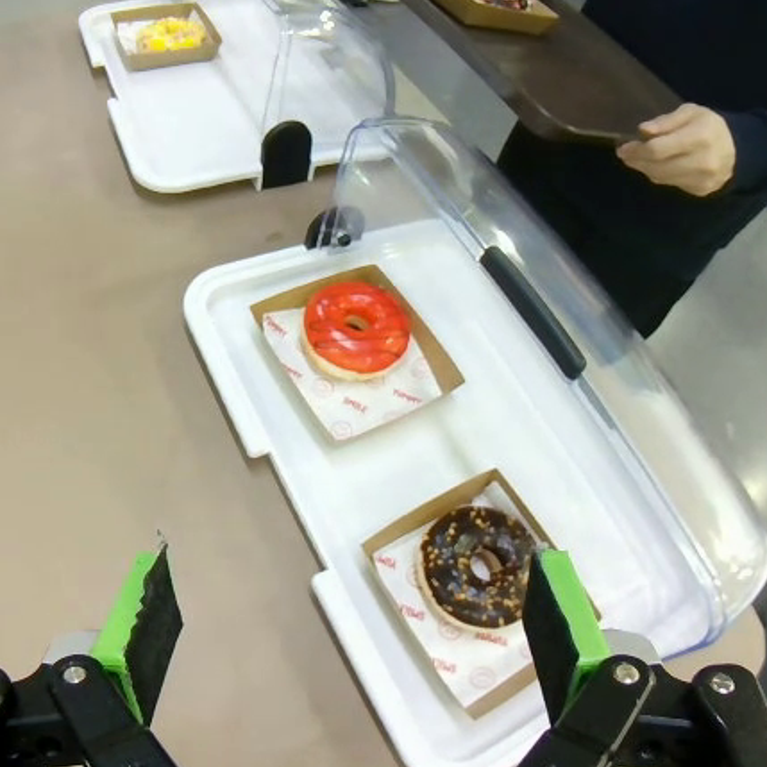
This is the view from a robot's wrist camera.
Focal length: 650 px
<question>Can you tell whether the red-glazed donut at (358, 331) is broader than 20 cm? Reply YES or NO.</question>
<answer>NO.</answer>
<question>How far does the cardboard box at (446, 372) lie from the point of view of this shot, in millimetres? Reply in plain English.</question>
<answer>The depth of the cardboard box at (446, 372) is 534 mm.</answer>
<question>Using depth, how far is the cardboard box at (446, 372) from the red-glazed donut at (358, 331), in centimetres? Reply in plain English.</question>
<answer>The estimated distance from the red-glazed donut at (358, 331) to the cardboard box at (446, 372) is 8.1 cm.</answer>
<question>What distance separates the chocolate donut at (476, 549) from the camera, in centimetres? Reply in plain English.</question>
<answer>The range from the camera to the chocolate donut at (476, 549) is 44.1 cm.</answer>
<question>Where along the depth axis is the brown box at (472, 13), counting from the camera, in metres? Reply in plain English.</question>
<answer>The range from the camera to the brown box at (472, 13) is 0.570 m.</answer>
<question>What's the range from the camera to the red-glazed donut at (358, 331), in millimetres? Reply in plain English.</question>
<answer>From the lens, the red-glazed donut at (358, 331) is about 528 mm away.</answer>
